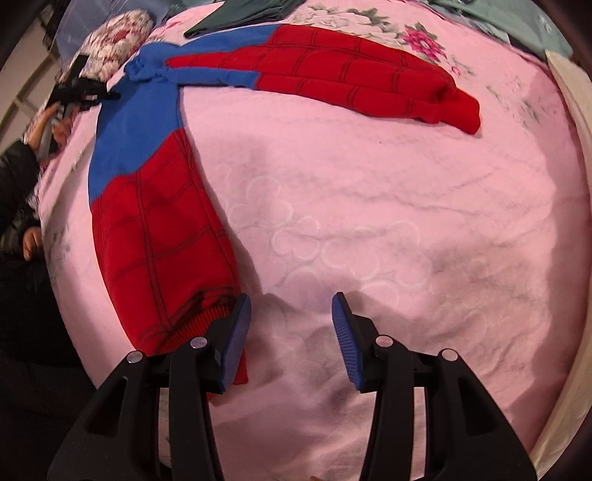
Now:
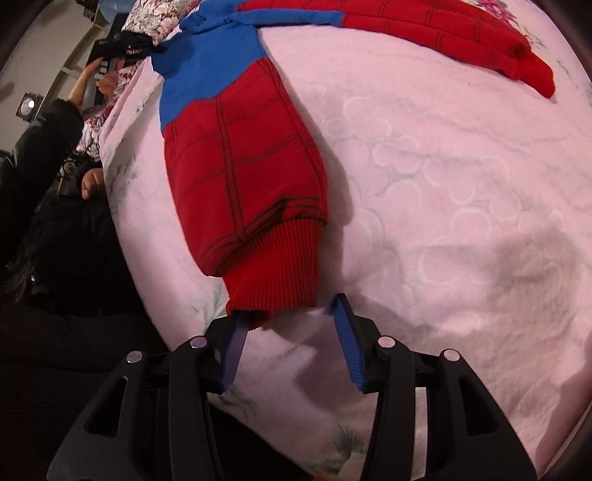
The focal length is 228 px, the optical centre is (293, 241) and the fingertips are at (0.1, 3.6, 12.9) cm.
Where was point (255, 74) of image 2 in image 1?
[170, 150]
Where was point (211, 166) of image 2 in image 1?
[135, 255]
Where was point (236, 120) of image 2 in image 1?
[155, 204]
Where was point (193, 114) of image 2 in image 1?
[116, 193]
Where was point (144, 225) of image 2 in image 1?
[81, 306]
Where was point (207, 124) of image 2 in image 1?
[128, 206]
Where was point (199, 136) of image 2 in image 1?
[123, 218]
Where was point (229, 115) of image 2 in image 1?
[148, 199]
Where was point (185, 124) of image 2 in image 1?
[109, 203]
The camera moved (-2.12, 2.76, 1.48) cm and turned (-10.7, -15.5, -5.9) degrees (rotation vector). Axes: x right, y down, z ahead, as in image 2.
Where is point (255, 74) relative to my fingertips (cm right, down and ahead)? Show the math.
Match in image 1: (170, 150)
Lens distortion: too large to triangulate
Estimated depth ≈ 17.0 cm
Right of the camera ≈ -3.6 cm
Down from the camera ≈ -15.7 cm
From the fingertips = (right, down, depth) − fingertips = (-3.6, -15.7, 17.0) − (0.1, 3.6, 12.9) = (-3.7, -19.3, 4.1) cm
Between the fingers? no
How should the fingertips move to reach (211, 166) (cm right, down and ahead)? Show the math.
Match in image 1: (135, 255)
Lens distortion: too large to triangulate
Estimated depth ≈ 13.8 cm
Right of the camera ≈ -5.4 cm
Down from the camera ≈ -4.9 cm
From the fingertips = (right, down, depth) − fingertips = (-5.4, -4.9, 13.8) − (0.1, 3.6, 12.9) = (-5.5, -8.5, 0.9) cm
Between the fingers? no
